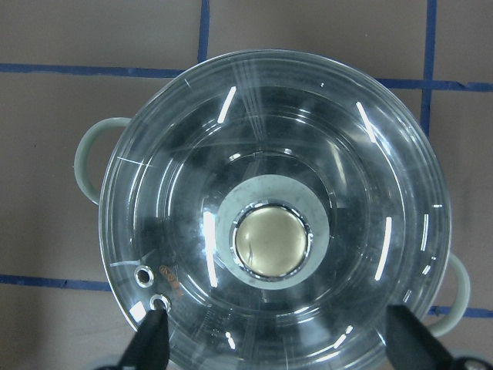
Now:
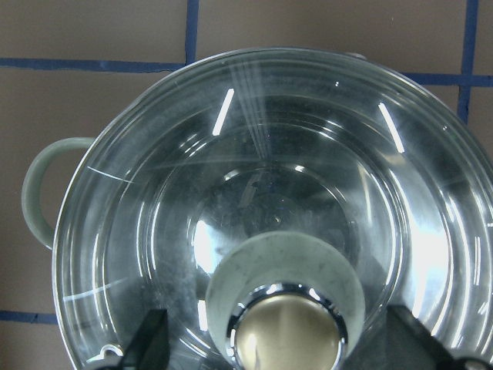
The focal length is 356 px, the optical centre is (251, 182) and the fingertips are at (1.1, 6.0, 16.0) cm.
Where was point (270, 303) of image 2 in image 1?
[259, 213]
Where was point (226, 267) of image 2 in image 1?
[229, 200]
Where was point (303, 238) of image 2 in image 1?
[285, 178]
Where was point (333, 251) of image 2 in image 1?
[306, 188]
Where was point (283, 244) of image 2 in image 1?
[270, 183]
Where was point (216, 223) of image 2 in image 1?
[221, 196]
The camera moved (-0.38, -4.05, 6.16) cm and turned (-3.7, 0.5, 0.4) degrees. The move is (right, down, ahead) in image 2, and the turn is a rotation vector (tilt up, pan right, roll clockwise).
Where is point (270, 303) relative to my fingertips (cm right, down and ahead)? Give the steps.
Match in image 1: (259, 213)
Lens distortion: small
Without the rotation = (259, 213) rotated by (3.7, -0.5, -0.4) degrees = (256, 190)
Disparity in y = 190 - 303 = -113 px
Pixels from centre = 190 - 182 = 8 px
Depth = (focal length · move down - pixels from centre · move ahead) / disparity = (356 · (-4.05) - 8 · 6.16) / (-113) = (-1441.8 - 49.28) / (-113) = -1491.08 / (-113) = 13.2 cm
Right of the camera = (x - centre x) · depth / focal length = (270 - 251) · 13.2 / 356 = 0.7 cm
Down from the camera = (y - centre y) · depth / focal length = (303 - 182) · 13.2 / 356 = 4.5 cm
Offset = (right, down, depth) - fingertips = (0.7, 4.5, 13.2) - (1.1, 6.0, 16.0) = (-0.4, -1.5, -2.8) cm
Between the fingers? maybe
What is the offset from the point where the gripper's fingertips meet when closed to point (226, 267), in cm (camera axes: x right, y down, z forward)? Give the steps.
Match in image 1: (229, 200)
Lens distortion: small
Without the rotation = (229, 200) rotated by (3.7, -0.5, -0.4) degrees = (226, 177)
Disparity in y = 177 - 267 = -90 px
Pixels from centre = 177 - 182 = -5 px
Depth = (focal length · move down - pixels from centre · move ahead) / disparity = (356 · (-4.05) - (-5) · 6.16) / (-90) = (-1441.8 - (-30.8)) / (-90) = -1411 / (-90) = 15.7 cm
Right of the camera = (x - centre x) · depth / focal length = (226 - 251) · 15.7 / 356 = -1.1 cm
Down from the camera = (y - centre y) · depth / focal length = (267 - 182) · 15.7 / 356 = 3.7 cm
Offset = (right, down, depth) - fingertips = (-1.1, 3.7, 15.7) - (1.1, 6.0, 16.0) = (-2.2, -2.3, -0.3) cm
Between the fingers? no
